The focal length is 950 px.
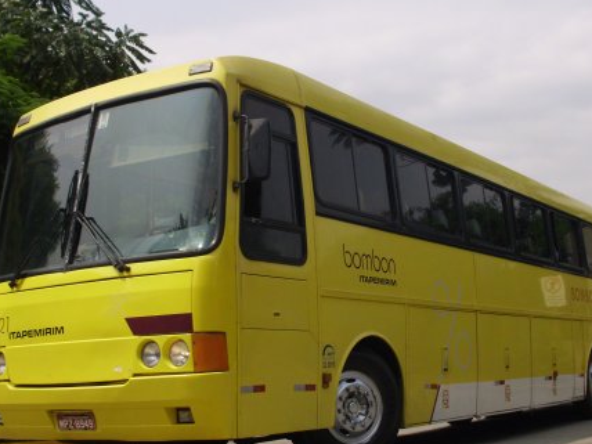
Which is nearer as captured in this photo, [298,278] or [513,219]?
[298,278]

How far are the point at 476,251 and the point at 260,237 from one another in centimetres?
438

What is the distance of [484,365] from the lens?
10.8 metres

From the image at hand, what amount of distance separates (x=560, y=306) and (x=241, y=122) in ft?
25.4

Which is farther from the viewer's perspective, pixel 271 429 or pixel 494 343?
pixel 494 343

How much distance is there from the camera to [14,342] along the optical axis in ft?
25.7

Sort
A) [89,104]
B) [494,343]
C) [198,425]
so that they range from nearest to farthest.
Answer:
[198,425], [89,104], [494,343]

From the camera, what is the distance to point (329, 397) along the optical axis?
7836 mm

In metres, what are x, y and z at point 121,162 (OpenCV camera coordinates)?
(-1.41, -0.48, 7.68)

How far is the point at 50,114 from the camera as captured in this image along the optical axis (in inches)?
337

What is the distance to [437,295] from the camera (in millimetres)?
9876

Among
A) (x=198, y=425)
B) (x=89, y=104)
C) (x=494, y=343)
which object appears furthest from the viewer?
(x=494, y=343)

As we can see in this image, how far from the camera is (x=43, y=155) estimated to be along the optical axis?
8.40 meters

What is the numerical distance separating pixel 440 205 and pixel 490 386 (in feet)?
7.38

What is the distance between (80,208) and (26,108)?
24.8 feet

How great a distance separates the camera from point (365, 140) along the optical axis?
9.20 metres

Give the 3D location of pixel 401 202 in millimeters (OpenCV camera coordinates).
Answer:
(1070, -196, 9567)

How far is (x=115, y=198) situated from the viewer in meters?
7.56

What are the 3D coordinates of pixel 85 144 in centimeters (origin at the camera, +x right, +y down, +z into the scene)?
(-177, -65, 799)

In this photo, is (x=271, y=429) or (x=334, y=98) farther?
(x=334, y=98)

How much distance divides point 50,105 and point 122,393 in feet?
9.86

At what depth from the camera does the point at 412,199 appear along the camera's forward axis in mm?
9815

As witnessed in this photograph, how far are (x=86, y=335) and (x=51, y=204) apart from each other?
1.31 metres
